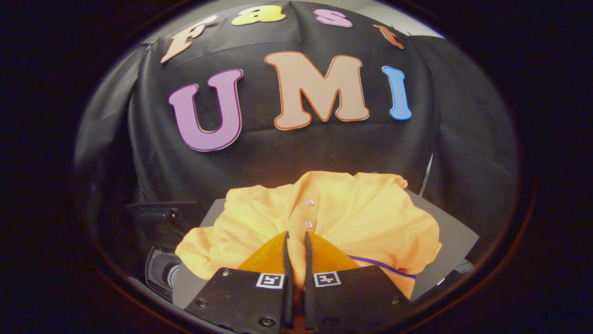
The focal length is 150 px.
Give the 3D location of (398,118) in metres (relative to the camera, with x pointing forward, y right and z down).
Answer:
(0.495, 0.409, -0.257)

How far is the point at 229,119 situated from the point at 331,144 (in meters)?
0.353

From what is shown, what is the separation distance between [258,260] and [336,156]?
483mm

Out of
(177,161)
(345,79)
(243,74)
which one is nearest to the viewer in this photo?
(243,74)

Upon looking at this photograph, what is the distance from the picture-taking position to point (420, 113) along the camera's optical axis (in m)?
0.500

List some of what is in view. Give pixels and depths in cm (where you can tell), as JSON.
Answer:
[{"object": "orange polo shirt", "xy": [352, 218]}, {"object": "dark raised lid", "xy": [162, 218]}, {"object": "thin light rod", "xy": [429, 166], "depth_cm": 66.6}, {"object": "washing machine", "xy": [162, 274]}, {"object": "black cloth wall", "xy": [287, 153], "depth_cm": 49.6}]

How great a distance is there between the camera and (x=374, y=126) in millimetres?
492

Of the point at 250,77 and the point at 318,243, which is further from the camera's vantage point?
the point at 250,77

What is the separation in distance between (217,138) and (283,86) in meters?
0.283

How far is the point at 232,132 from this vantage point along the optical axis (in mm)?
439

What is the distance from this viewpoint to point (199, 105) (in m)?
0.382

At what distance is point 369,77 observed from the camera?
0.403m

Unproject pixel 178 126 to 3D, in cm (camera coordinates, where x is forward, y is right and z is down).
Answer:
(40.3, -45.1, -19.7)

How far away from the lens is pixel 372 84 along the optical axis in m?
0.417

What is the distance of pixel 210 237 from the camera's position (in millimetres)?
153

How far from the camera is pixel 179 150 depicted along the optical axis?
439 millimetres

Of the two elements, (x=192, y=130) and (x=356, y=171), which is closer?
(x=192, y=130)

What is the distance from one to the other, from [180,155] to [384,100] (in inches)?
32.30
